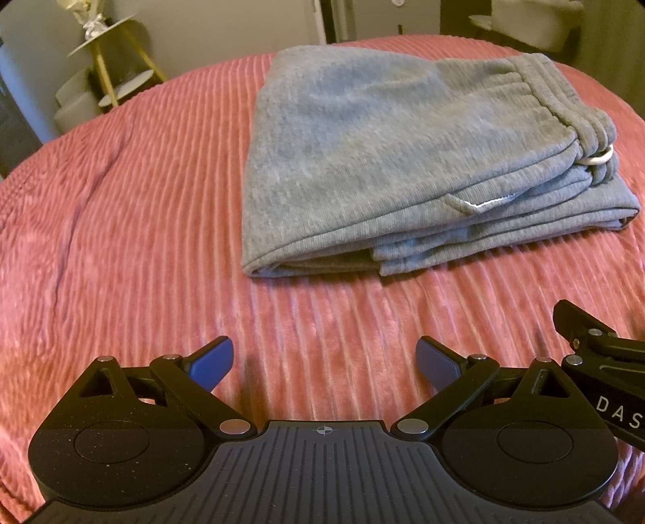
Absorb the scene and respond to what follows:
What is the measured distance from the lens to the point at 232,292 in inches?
7.74

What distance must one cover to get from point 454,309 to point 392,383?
2.42 inches

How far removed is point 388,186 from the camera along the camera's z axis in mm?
163

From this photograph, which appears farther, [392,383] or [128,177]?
[128,177]

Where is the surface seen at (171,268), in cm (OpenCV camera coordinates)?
(-11.6, 0.0, 21.3)

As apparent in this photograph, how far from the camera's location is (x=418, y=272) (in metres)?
0.19

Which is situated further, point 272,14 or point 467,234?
point 272,14

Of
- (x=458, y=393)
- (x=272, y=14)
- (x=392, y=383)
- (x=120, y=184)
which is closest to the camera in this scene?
(x=458, y=393)

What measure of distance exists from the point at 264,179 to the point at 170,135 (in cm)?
24.5

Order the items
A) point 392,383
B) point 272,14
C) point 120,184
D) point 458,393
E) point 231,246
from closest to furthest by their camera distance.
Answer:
point 458,393 < point 392,383 < point 231,246 < point 120,184 < point 272,14

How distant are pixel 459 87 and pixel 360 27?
4.448ft

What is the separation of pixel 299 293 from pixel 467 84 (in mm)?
234

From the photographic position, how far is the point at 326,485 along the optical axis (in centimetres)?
4.3

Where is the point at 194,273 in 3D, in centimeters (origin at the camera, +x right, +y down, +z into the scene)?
(-9.3, 0.4, 20.7)

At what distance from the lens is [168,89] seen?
1.354ft

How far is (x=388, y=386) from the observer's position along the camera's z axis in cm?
15.6

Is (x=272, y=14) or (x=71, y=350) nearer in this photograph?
(x=71, y=350)

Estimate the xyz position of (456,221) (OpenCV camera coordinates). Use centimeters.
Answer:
(7.9, -2.7, 16.4)

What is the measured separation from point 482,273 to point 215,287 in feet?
0.60

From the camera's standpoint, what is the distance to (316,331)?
0.18 metres

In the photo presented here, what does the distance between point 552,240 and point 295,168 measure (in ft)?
0.67

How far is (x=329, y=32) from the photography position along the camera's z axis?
129.2 cm

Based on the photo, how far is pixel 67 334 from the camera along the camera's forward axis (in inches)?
7.46
